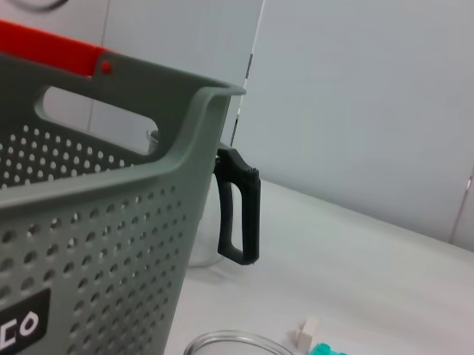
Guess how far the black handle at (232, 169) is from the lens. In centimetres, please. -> About 48.1 cm.
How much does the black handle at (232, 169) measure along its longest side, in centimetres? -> About 10.4 cm.
